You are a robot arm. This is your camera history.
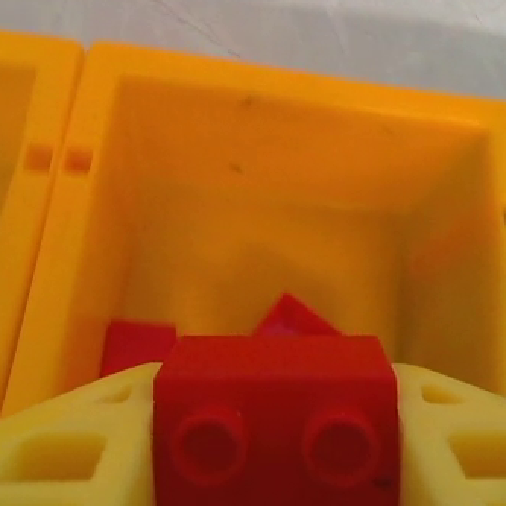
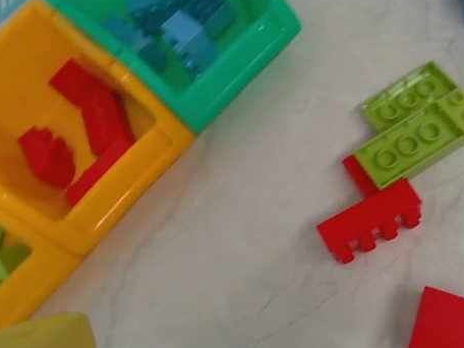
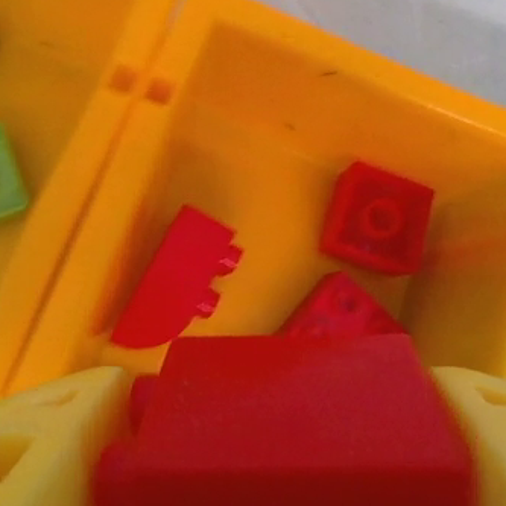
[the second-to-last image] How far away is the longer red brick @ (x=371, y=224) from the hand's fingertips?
15.6 cm.

